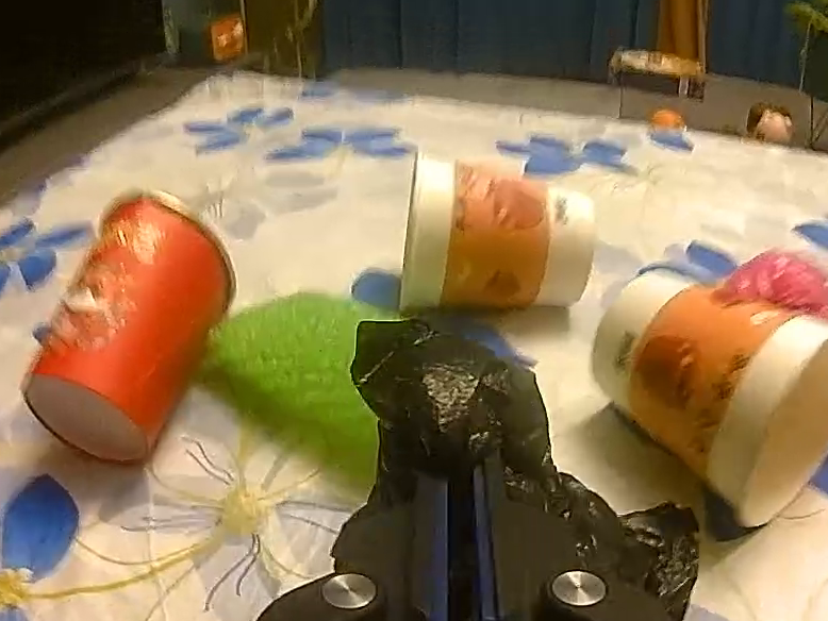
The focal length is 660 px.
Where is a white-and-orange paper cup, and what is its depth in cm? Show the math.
Position in the image: (499, 247)
Edge pixels: (407, 232), (593, 252)
Size in the image = sqrt((593 - 407)^2 + (252 - 232)^2) = 187 px
Physical size: about 8.2 cm
Depth = focal length * physical size / size in the image = 660 * 8.2 / 187 = 28.9 cm
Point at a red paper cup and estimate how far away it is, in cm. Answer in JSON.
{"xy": [132, 332], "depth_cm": 20.9}
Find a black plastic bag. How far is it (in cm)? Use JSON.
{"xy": [462, 396], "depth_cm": 11.1}
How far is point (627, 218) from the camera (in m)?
0.399
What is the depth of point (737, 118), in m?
1.369
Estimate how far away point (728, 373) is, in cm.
18.7
